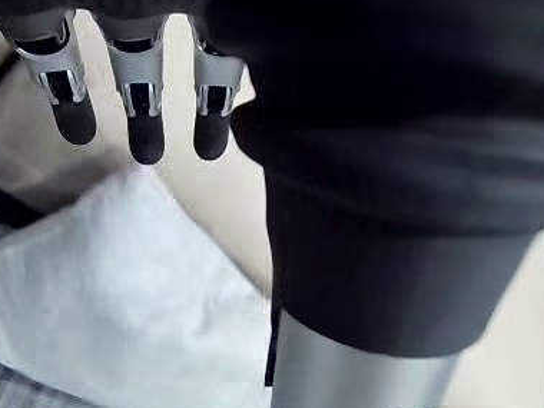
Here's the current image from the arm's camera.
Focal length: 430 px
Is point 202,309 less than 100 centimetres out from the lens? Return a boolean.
True
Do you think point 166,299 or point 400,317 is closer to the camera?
Point 400,317.
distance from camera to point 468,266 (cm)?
6.6 centimetres.
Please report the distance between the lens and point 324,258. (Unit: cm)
6.7 centimetres.
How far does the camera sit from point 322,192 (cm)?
6.2 centimetres.
